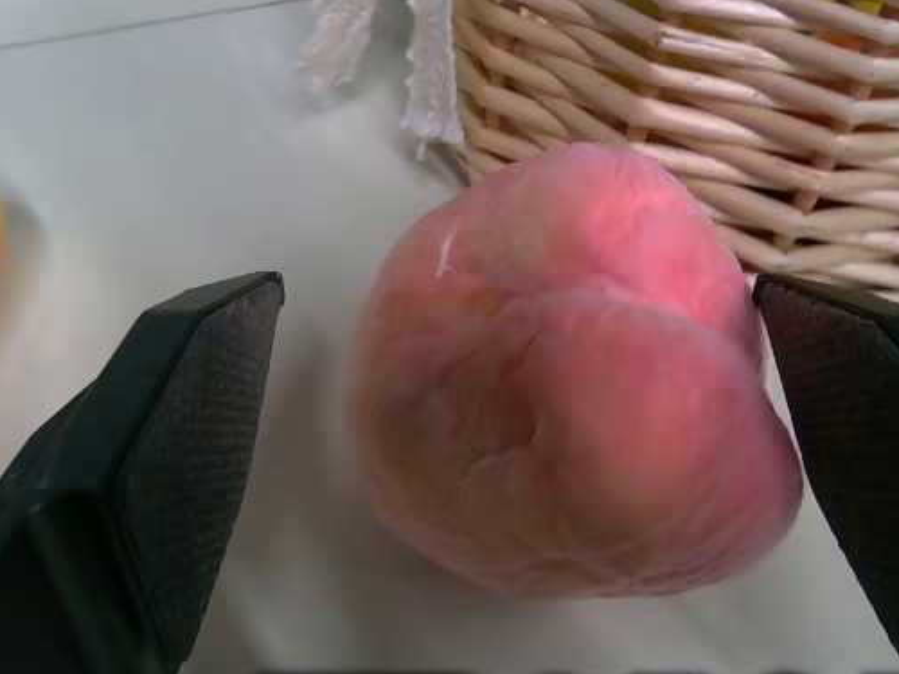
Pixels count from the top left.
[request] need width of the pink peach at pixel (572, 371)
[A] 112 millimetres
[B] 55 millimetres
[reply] [B] 55 millimetres
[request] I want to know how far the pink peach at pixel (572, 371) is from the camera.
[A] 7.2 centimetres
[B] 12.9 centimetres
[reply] [A] 7.2 centimetres
